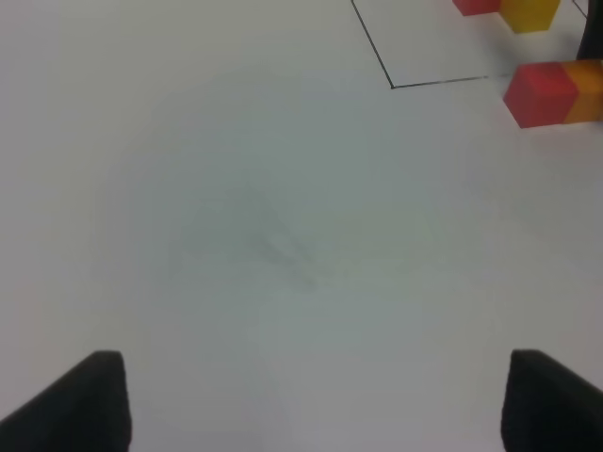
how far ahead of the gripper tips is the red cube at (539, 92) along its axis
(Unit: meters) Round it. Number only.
0.34
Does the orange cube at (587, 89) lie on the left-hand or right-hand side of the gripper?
right
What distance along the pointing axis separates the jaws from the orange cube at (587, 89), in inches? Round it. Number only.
14
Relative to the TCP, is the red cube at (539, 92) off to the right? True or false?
true
